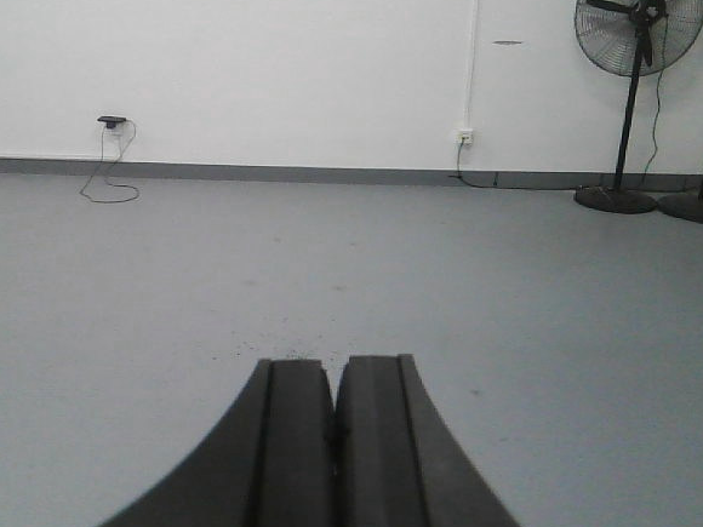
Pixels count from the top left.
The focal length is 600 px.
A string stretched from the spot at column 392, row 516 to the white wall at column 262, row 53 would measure 11.4 ft.
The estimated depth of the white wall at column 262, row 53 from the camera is 10.8 ft.
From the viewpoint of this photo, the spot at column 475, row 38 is 10.4 ft away.
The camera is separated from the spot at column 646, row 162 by 11.0 ft.
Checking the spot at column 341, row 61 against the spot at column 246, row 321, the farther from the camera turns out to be the spot at column 341, row 61.
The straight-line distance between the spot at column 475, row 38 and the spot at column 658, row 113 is 3.5 ft.
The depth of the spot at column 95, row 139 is 11.7 ft.
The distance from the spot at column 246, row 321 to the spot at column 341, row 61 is 6.1 ft.
